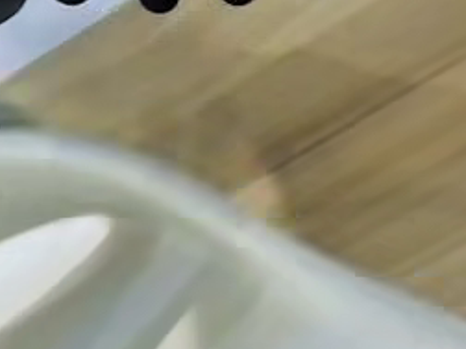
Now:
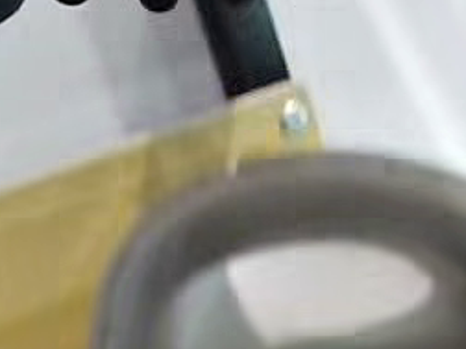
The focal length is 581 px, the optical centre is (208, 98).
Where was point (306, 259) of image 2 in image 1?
out of view
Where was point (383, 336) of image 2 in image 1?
out of view
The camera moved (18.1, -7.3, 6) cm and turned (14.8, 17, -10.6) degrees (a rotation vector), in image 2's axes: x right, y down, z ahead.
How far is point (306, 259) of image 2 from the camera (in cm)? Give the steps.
In image 1: out of view, so can't triangulate
Depth by eye ~ 16.0 cm
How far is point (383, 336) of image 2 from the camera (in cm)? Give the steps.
In image 1: out of view, so can't triangulate
Depth by eye ~ 15.9 cm
